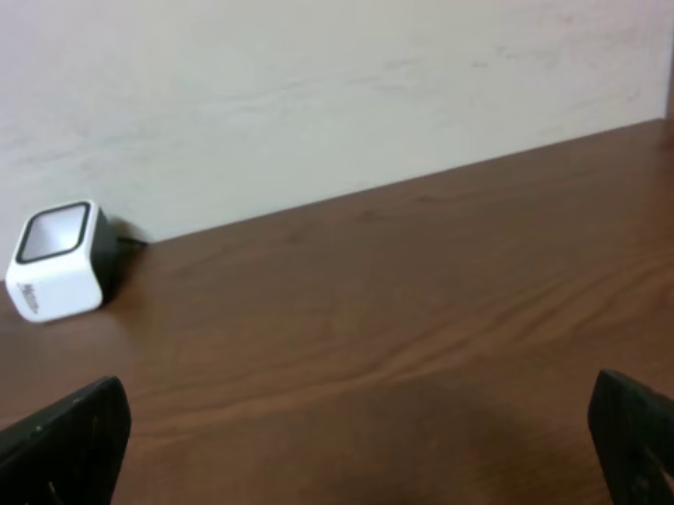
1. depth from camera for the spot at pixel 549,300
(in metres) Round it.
0.35 metres.
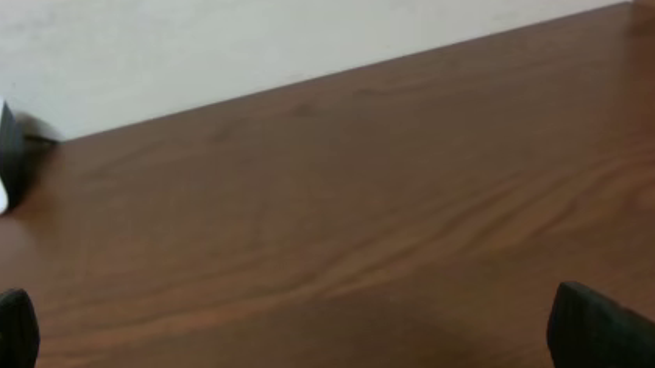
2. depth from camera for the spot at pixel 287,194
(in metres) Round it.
0.42 metres.
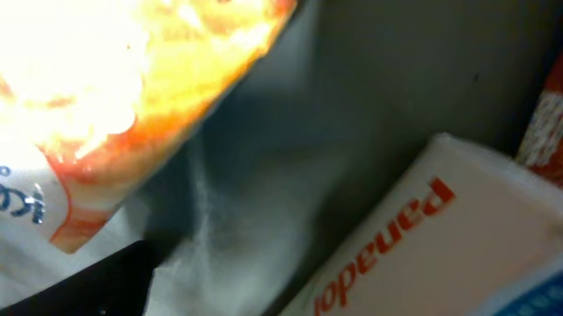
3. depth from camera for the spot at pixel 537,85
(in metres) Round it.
0.08 metres.
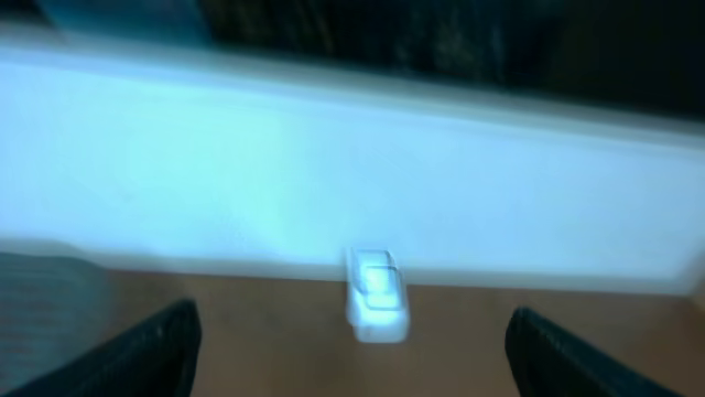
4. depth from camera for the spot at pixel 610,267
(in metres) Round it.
0.81 metres.
